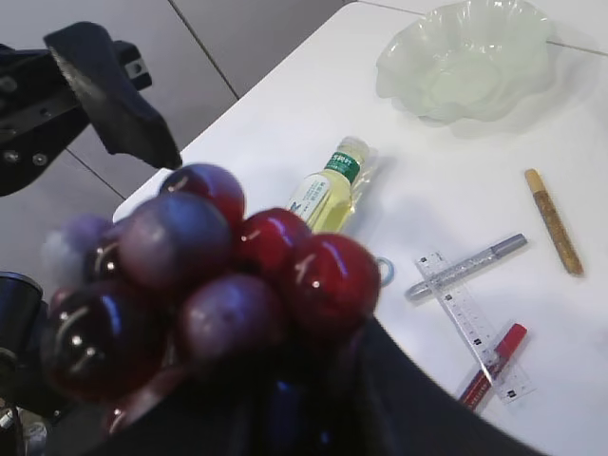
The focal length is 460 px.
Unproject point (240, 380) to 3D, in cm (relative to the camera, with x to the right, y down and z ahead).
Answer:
(-1.1, 2.9, 7.9)

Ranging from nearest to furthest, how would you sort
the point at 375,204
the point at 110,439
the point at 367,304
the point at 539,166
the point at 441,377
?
the point at 110,439, the point at 367,304, the point at 441,377, the point at 539,166, the point at 375,204

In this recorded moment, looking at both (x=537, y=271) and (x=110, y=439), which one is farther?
(x=537, y=271)

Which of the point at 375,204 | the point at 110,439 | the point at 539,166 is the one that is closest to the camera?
the point at 110,439

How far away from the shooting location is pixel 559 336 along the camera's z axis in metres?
0.409

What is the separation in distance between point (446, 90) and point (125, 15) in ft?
2.448

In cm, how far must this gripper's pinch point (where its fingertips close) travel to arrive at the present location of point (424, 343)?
36.8

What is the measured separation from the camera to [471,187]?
0.539 meters

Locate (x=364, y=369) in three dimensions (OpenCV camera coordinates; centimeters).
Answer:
(1.0, 2.8, 8.3)

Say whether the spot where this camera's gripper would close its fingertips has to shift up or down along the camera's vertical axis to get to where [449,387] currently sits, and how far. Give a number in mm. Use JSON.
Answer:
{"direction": "down", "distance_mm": 134}

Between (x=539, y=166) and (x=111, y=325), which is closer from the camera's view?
(x=111, y=325)

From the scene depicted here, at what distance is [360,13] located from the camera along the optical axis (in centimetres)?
87.0

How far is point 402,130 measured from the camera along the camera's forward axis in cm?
64.4

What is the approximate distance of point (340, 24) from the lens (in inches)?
34.63

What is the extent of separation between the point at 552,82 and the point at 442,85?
5.44 inches

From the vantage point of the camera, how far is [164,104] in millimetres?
1180

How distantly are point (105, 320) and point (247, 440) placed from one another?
3.0cm

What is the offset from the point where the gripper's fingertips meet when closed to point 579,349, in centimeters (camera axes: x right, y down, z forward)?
(23.2, 9.2, 27.6)

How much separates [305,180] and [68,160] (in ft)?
2.377

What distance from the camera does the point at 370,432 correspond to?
0.238 feet

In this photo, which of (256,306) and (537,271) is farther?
(537,271)

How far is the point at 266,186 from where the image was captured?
69.8cm

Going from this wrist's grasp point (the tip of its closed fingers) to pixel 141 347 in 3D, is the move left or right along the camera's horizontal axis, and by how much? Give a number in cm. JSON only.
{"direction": "left", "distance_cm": 2.6}

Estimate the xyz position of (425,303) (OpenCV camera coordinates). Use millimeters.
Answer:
(122, 96, 478)

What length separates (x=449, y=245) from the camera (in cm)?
50.7

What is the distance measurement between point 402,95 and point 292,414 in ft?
2.019
